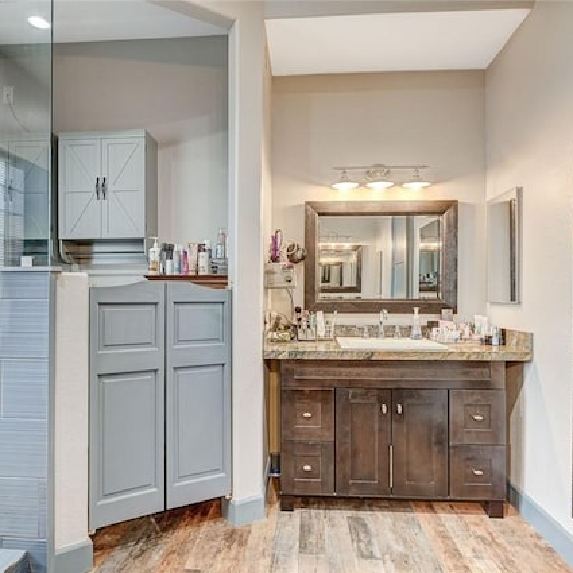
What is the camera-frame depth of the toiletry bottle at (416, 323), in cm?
318.8
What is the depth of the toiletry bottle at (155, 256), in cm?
302.3
